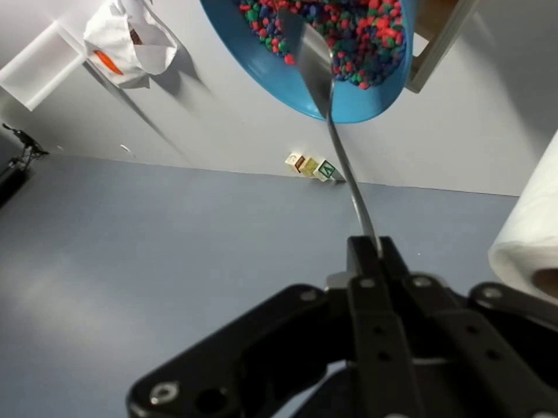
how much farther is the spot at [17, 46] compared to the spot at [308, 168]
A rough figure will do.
73 cm
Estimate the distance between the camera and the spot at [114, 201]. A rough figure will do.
193 cm
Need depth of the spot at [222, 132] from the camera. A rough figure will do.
111 cm
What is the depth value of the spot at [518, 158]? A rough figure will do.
55 cm
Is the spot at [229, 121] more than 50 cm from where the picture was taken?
yes
